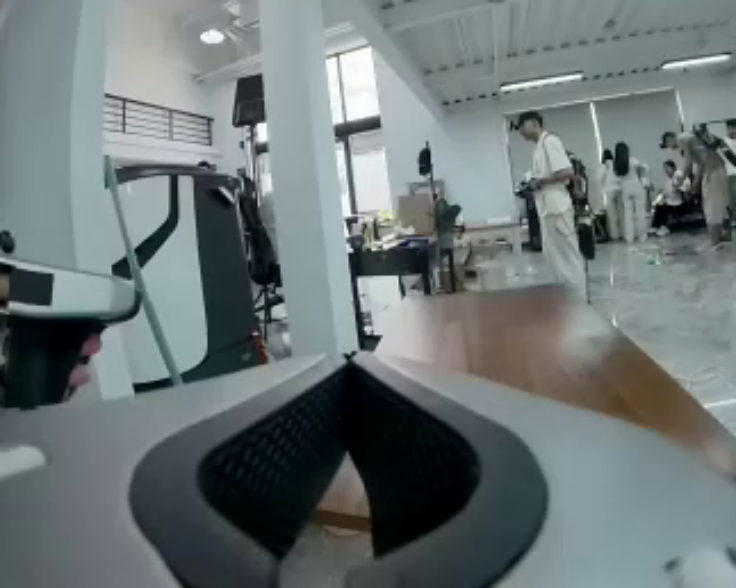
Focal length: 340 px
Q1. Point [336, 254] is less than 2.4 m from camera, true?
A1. yes

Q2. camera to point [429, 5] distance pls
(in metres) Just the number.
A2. 2.23

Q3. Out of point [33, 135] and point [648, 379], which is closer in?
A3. point [648, 379]

